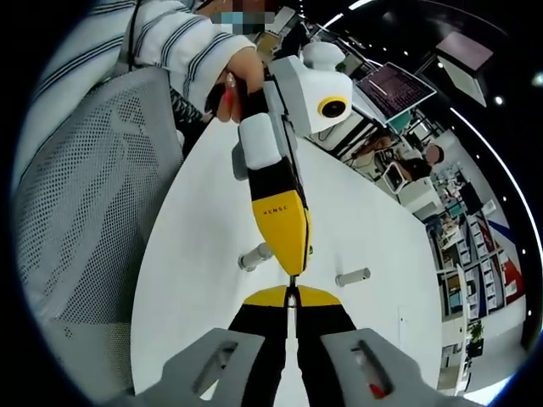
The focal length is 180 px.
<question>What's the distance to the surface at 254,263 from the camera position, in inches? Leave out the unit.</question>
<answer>8.2</answer>
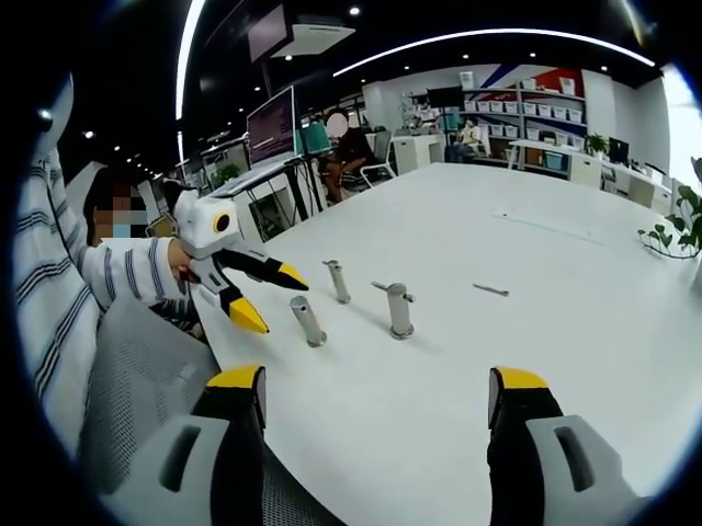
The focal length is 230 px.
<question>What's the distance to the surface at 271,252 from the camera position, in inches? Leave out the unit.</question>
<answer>19.9</answer>
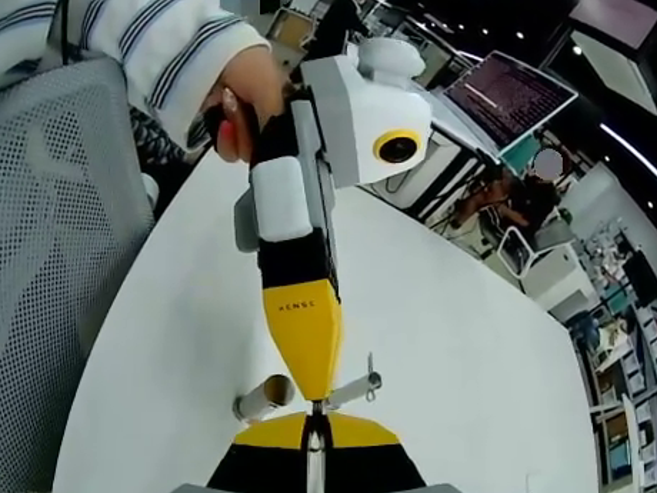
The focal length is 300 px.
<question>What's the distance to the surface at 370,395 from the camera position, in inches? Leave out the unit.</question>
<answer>7.6</answer>
